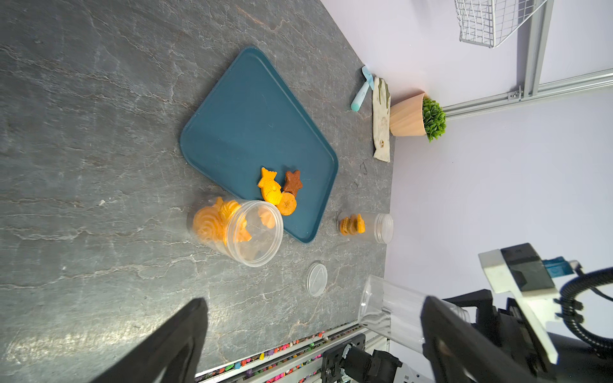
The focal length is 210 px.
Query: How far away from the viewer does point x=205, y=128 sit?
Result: 0.299 m
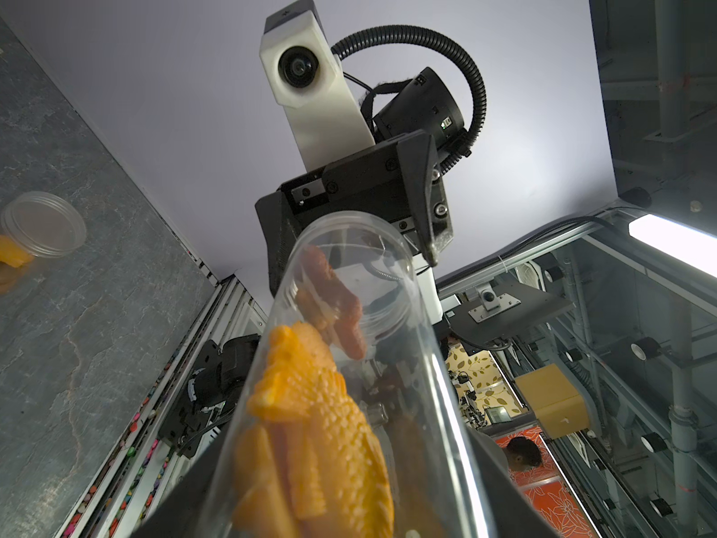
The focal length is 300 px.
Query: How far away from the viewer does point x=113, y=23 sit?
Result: 0.506 m
